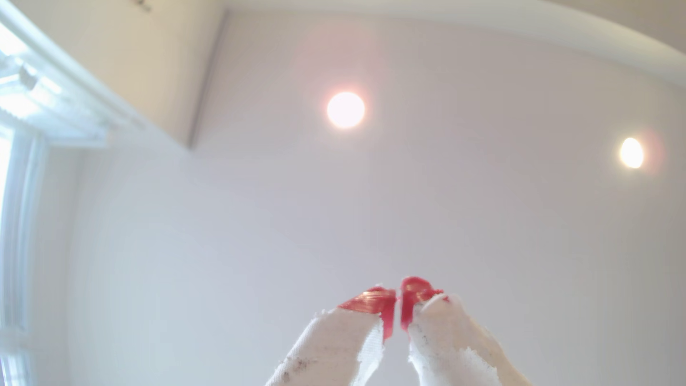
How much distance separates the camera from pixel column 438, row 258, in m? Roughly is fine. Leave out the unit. 1.09
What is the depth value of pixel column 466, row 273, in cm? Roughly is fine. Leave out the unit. 108
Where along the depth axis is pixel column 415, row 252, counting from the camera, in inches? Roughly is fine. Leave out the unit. 43
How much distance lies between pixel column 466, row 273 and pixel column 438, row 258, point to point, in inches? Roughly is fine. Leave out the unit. 3
